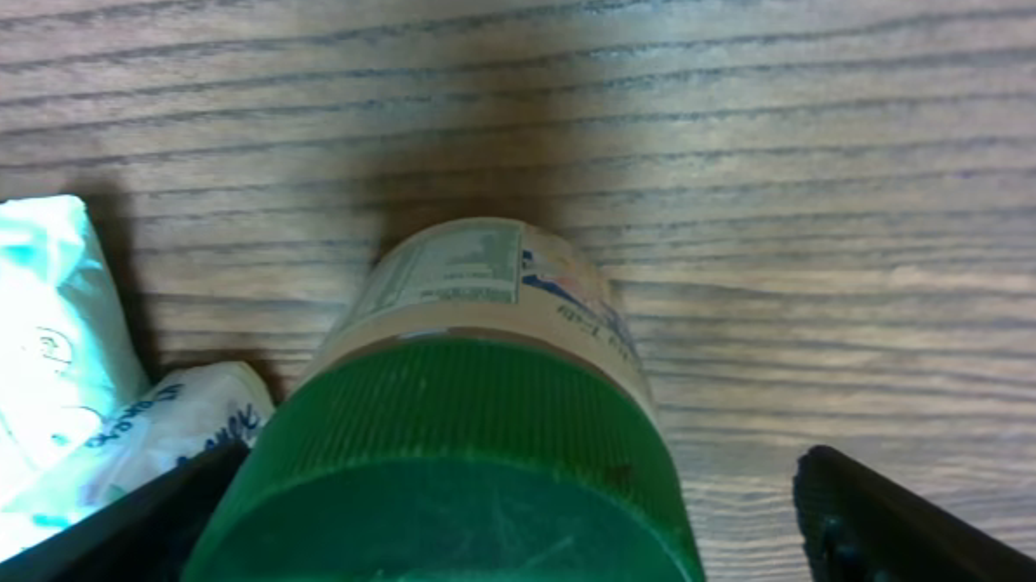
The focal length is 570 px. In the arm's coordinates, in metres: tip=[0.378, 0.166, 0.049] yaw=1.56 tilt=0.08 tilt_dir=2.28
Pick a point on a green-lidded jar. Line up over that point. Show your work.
Green-lidded jar: pixel (461, 461)
Spot straight below the gripper: (530, 324)
Error right in the picture ~ -0.010 m
Error up in the picture ~ 0.024 m, after correcting for the viewing angle (in raw pixels, the point is below the landing spot)
Picture right, in the arm's axes = (cos(yaw), sin(yaw)) = (cos(1.56), sin(1.56)) = (0.011, 1.000)
Picture up, in the arm's axes = (-sin(yaw), cos(yaw)) = (-1.000, 0.011)
Move = error right * picture right + error up * picture up = -0.010 * (0.011, 1.000) + 0.024 * (-1.000, 0.011) = (-0.024, -0.010) m
Goal = tip + move = (0.378, 0.166) + (-0.024, -0.010) = (0.354, 0.156) m
Distance to move = sqrt((-0.024)**2 + (-0.010)**2) = 0.026 m
Lined up before moving (within 0.02 m)? 0.026 >= 0.02, so no
